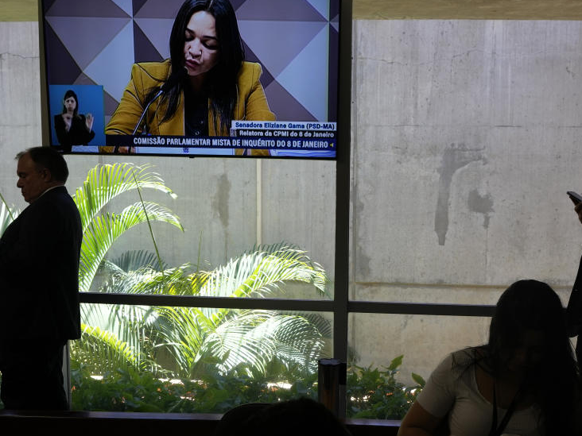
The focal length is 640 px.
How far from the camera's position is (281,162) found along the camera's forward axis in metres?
3.69

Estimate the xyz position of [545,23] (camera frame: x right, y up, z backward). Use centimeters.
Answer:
(142, 109, -352)

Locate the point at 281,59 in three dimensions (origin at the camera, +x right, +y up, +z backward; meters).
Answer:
(-0.05, 0.83, -3.37)

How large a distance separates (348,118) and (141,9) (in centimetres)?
124

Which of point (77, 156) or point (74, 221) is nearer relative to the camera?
point (74, 221)

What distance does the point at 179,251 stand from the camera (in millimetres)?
3799

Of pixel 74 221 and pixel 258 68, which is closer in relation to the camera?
pixel 74 221

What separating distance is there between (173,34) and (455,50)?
1559mm

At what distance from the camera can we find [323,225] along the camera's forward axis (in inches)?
145

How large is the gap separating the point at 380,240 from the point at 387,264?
0.48 ft

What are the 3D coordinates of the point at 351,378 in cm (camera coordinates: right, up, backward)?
(36, -95, -375)

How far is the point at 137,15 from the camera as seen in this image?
3427mm

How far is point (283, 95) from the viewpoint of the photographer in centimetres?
339

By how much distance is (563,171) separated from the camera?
357 centimetres

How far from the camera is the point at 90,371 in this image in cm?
387

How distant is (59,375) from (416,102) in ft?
7.68

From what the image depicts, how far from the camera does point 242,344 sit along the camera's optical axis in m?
3.73

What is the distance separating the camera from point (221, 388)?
12.1ft

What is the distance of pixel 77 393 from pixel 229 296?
3.59ft

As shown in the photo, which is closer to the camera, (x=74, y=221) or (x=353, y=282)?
(x=74, y=221)

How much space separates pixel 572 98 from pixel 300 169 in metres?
1.58
